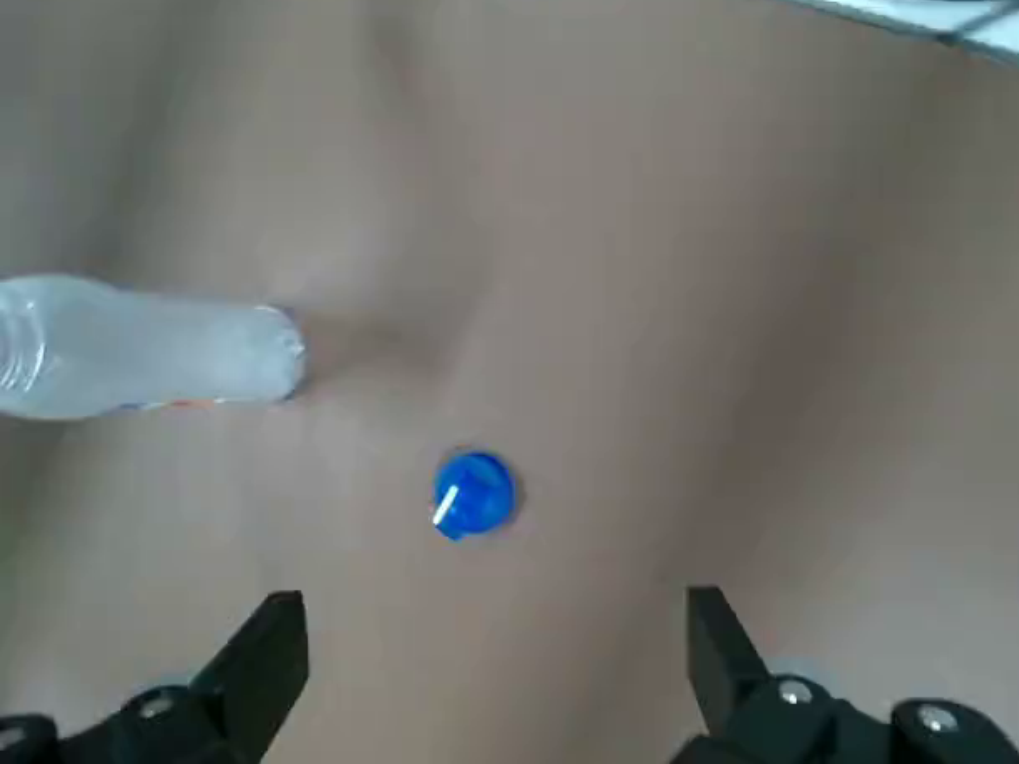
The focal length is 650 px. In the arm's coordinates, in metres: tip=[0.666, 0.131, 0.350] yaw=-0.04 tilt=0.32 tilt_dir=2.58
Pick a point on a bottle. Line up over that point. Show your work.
Bottle: pixel (87, 346)
Going straight down, the gripper lands at: (653, 455)
Offset right in the picture: about -0.296 m
Offset up in the picture: about 0.075 m
Picture right, in the arm's axes = (cos(yaw), sin(yaw)) = (cos(-0.04), sin(-0.04)) = (0.999, -0.040)
Picture up, in the arm's axes = (-sin(yaw), cos(yaw)) = (0.040, 0.999)
Move = offset right * picture right + offset up * picture up = -0.296 * (0.999, -0.040) + 0.075 * (0.040, 0.999) = (-0.293, 0.087) m
Goal = tip + move = (0.666, 0.131) + (-0.293, 0.087) = (0.373, 0.218) m
Distance to move = sqrt((-0.293)^2 + 0.087^2) = 0.306 m
Lined up already (within 0.02 m)? 0.306 >= 0.02, so no
